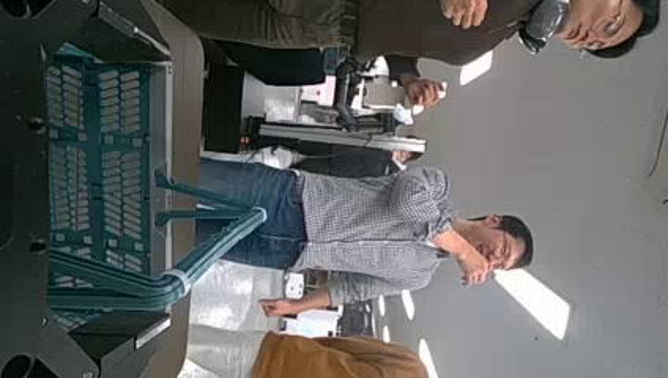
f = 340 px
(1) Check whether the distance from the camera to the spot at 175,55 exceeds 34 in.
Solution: no
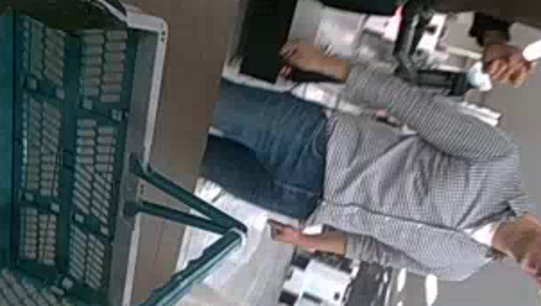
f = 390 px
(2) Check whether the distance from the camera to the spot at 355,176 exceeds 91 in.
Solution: no
